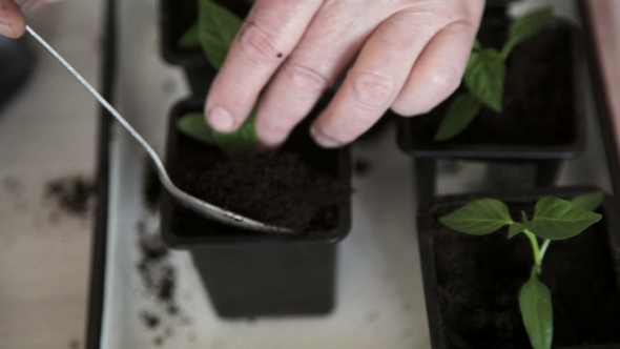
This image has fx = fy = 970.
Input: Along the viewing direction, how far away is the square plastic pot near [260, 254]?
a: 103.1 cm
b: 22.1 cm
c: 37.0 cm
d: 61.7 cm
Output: c: 37.0 cm
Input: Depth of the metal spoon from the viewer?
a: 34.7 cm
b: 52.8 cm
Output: a: 34.7 cm
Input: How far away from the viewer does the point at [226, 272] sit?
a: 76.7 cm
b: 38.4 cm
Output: b: 38.4 cm
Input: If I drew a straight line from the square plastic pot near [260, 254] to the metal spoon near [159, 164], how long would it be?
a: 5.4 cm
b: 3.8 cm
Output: a: 5.4 cm
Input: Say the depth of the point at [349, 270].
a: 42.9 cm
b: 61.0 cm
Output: a: 42.9 cm
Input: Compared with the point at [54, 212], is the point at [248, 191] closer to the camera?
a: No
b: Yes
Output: b: Yes
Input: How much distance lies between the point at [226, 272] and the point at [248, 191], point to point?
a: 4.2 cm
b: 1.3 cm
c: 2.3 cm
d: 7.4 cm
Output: a: 4.2 cm
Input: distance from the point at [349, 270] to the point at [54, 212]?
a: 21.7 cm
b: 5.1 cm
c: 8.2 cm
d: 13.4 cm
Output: d: 13.4 cm
